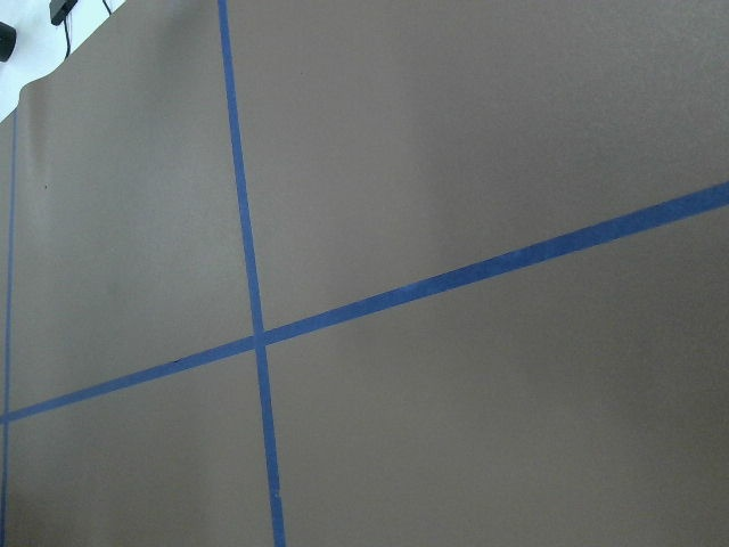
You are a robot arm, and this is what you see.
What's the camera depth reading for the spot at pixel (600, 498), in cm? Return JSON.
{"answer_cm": 23.9}
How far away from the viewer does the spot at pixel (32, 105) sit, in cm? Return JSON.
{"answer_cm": 65.3}
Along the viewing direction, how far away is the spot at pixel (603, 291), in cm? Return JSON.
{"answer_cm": 25.2}
